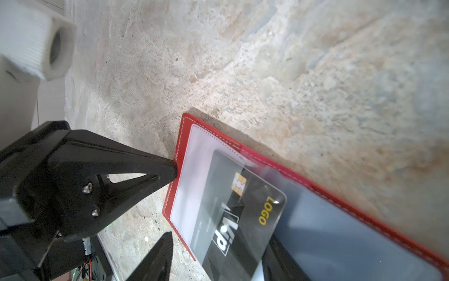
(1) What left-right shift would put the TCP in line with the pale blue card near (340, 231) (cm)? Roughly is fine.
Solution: 6 cm to the right
